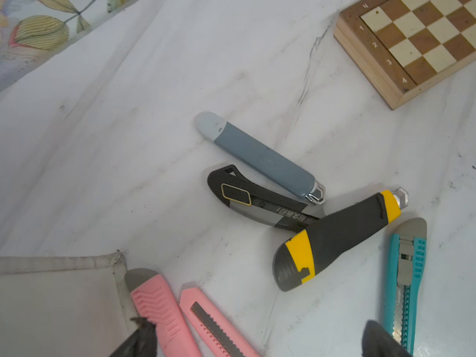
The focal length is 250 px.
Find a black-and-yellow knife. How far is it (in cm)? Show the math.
Position in the image: (333, 235)
Endpoints: (274, 277), (400, 187)
Span in pixels = √((400 − 274)² + (277 − 187)²) = 155 px
Actual span ≈ 16.1 cm
Distance = focal length × actual span / span in pixels = 250 × 16.1 / 155 = 26.0 cm
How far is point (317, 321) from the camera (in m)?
0.238
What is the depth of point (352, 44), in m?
0.285
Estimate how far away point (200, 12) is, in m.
0.333
